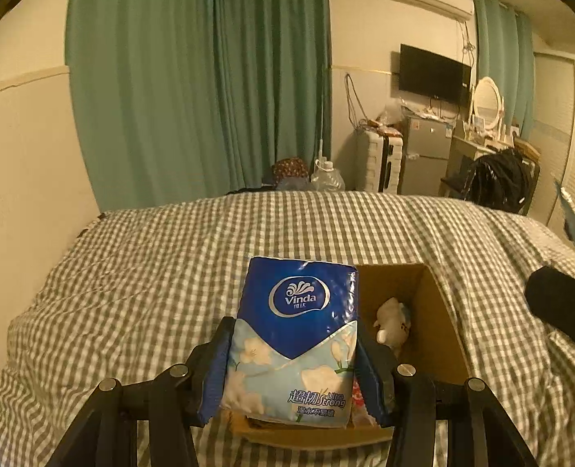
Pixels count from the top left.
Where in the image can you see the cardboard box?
<432, 318>

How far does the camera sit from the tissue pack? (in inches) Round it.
Maybe 3 inches.

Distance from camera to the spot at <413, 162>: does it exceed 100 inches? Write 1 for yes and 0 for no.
0

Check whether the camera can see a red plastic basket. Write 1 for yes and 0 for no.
0

